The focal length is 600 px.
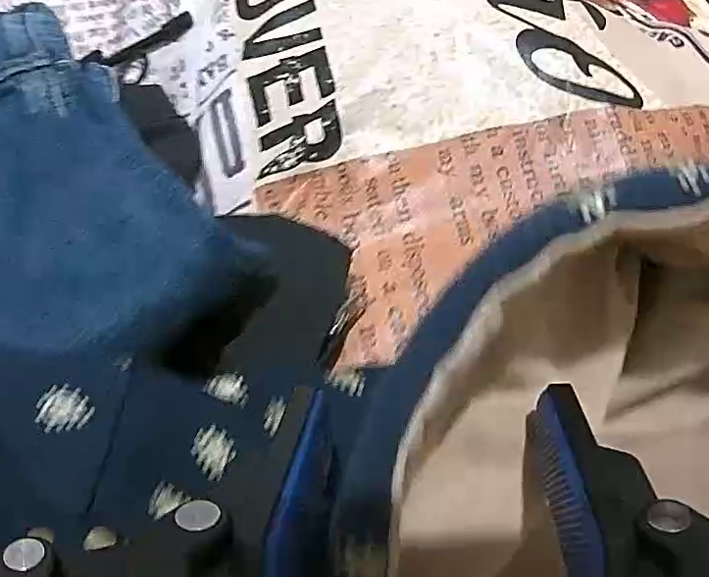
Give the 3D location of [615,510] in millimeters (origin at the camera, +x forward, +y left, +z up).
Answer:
(76, -36, -33)

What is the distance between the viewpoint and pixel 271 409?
16.1cm

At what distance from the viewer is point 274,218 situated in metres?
0.214

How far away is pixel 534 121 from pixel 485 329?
0.171 m

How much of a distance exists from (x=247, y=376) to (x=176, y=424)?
0.035 meters

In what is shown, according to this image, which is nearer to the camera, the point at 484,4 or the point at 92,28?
the point at 484,4

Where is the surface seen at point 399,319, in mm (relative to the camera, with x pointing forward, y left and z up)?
(217, -16, -11)

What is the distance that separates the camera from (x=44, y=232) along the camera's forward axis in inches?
6.01

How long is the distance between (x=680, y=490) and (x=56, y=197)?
183mm

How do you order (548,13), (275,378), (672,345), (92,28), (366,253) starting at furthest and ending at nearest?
(92,28), (548,13), (366,253), (275,378), (672,345)

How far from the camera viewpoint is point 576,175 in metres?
0.237

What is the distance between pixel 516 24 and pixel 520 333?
0.201 m

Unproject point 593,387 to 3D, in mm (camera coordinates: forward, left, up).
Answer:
(125, -53, -23)

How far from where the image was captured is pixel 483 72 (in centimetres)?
24.8

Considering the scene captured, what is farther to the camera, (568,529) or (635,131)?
(635,131)

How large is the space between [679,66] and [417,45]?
0.458 ft

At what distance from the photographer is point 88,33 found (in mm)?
316

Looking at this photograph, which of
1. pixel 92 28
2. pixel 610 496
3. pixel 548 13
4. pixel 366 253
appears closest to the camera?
pixel 610 496

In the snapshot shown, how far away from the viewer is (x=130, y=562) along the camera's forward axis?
6.9 centimetres

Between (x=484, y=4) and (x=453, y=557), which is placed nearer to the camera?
(x=453, y=557)

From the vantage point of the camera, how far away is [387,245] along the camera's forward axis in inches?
9.14

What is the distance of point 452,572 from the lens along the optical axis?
0.107 m

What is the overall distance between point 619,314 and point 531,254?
0.117ft
